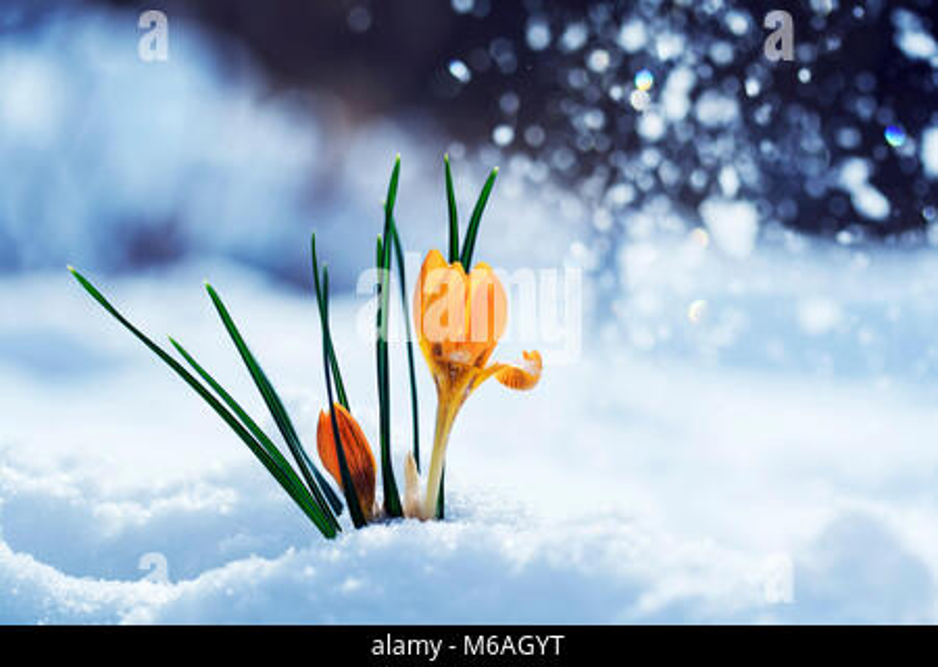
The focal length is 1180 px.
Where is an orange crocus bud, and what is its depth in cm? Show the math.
Position in the image: (353, 455)
Endpoints: (324, 411), (374, 513)
Size in pixels = √((374 − 324)² + (513 − 411)²) = 114 px
Real size ≈ 3.0 cm
Distance = focal length × real size / size in pixels = 1180 × 3.0 / 114 = 31.1 cm
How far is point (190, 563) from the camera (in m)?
0.358
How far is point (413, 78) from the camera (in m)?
0.450
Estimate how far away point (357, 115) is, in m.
0.462
